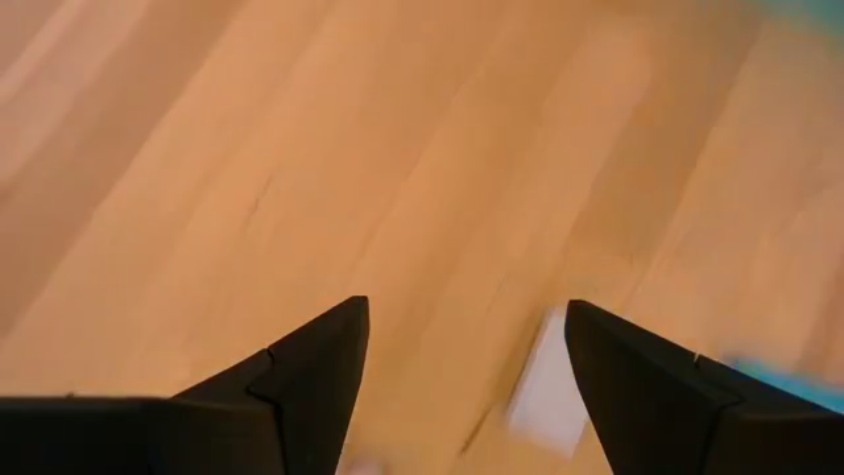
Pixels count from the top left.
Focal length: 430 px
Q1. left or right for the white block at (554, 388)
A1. Right.

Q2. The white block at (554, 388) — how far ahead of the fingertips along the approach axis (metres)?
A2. 0.077m.

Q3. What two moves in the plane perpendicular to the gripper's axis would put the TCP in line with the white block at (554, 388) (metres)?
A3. 0.053m to the right, then 0.085m down.

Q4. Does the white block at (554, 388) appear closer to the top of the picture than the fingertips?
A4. No.

